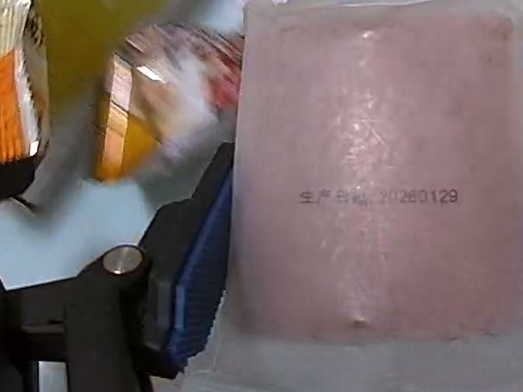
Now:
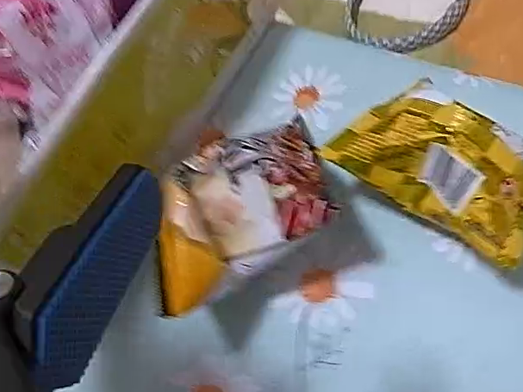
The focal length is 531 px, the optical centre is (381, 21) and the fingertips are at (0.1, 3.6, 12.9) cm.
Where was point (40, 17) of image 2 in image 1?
out of view
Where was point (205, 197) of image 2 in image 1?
[144, 76]
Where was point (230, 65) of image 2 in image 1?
out of view
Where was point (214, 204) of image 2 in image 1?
[153, 83]
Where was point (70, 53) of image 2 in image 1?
out of view
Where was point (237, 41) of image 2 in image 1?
out of view
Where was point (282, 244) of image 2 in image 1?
[211, 126]
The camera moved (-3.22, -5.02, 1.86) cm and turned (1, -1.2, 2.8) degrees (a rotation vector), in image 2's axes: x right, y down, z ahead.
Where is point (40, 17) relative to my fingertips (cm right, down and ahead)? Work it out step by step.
Same point in image 1: out of view, so can't triangulate
Depth ~ 27.0 cm
Right of the camera ~ -20.4 cm
Down from the camera ~ -0.2 cm
Offset = (right, down, depth) - fingertips = (-20.4, -0.2, 27.0) - (0.1, 3.6, 12.9) = (-20.5, -3.8, 14.1) cm
Between the fingers? no
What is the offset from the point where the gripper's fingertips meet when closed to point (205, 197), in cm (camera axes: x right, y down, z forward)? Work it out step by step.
Same point in image 1: (144, 76)
Lens distortion: too large to triangulate
Depth ~ 25.4 cm
Right of the camera ~ -9.1 cm
Down from the camera ~ 9.2 cm
Offset = (right, down, depth) - fingertips = (-9.1, 9.2, 25.4) - (0.1, 3.6, 12.9) = (-9.2, 5.6, 12.5) cm
Between the fingers? no
